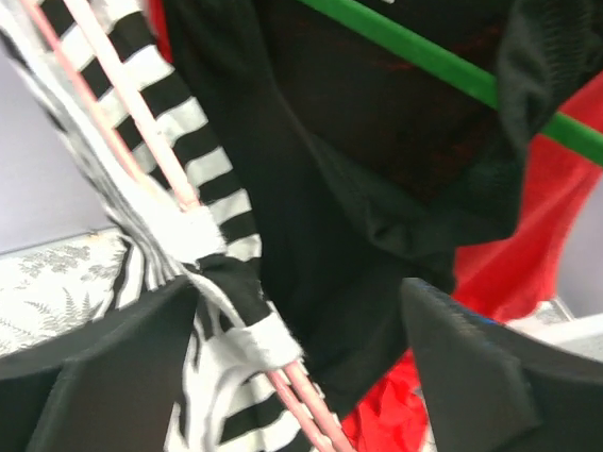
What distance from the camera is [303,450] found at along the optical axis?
0.32m

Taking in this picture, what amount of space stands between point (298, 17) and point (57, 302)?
42.0 cm

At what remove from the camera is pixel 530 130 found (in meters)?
0.15

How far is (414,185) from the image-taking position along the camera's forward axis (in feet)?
0.78

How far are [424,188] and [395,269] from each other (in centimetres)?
5.9

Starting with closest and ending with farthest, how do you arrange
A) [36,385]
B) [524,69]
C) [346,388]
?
1. [36,385]
2. [524,69]
3. [346,388]

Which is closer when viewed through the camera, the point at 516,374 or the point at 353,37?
the point at 516,374

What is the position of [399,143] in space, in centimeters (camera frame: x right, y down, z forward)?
(5.5, -4.7, 23.7)

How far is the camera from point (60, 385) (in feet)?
0.22

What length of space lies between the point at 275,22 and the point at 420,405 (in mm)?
373

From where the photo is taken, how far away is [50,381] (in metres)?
0.06

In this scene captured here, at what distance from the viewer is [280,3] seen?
222 millimetres

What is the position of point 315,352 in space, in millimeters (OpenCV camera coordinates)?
(11, 99, 323)

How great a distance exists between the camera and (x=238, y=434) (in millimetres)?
333

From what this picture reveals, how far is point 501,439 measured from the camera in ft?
0.24

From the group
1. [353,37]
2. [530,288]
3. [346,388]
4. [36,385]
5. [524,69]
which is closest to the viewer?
[36,385]

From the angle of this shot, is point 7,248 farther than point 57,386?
Yes

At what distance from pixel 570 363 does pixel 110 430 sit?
0.09 meters

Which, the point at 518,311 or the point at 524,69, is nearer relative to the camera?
the point at 524,69

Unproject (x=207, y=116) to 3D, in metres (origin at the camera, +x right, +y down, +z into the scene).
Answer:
(-0.060, -0.071, 0.271)

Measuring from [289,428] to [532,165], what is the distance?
0.26m

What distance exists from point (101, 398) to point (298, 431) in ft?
0.91

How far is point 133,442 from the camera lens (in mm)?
93
